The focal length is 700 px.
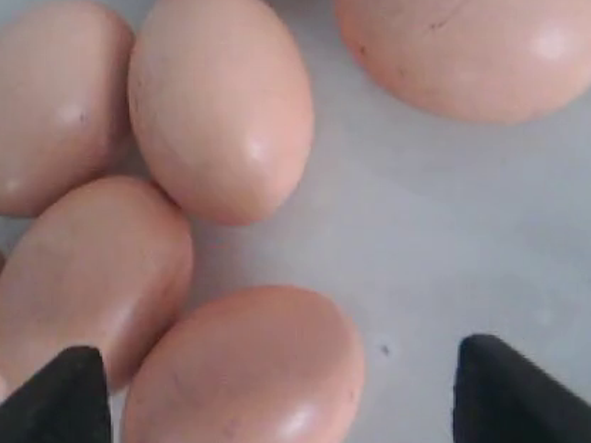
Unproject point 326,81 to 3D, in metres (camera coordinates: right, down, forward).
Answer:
(0.008, -0.038, 0.188)

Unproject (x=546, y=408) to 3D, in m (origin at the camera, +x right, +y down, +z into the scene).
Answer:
(0.032, 0.024, 0.092)

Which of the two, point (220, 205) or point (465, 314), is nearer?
point (220, 205)

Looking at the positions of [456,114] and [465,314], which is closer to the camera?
[456,114]

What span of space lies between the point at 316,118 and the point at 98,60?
0.191 ft

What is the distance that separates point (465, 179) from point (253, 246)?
58 millimetres

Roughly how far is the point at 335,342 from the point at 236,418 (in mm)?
24

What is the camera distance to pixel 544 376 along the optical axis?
0.101m

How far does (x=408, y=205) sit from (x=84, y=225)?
0.080m

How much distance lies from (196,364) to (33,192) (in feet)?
0.199

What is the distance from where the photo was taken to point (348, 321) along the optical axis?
0.482 feet

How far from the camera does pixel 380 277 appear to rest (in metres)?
0.180

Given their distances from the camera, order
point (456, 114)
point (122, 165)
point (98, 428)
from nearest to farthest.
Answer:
point (98, 428)
point (456, 114)
point (122, 165)

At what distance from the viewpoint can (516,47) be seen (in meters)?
0.135

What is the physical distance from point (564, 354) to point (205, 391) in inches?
3.41

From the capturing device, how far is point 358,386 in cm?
14.7

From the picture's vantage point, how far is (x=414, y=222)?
0.180 metres

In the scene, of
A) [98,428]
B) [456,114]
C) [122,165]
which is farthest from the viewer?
[122,165]

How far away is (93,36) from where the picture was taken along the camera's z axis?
6.48 inches

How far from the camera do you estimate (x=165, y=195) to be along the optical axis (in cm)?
16.2

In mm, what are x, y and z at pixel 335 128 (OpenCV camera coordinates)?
(11, -25, 186)

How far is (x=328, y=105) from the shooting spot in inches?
7.36

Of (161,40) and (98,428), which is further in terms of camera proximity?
(161,40)
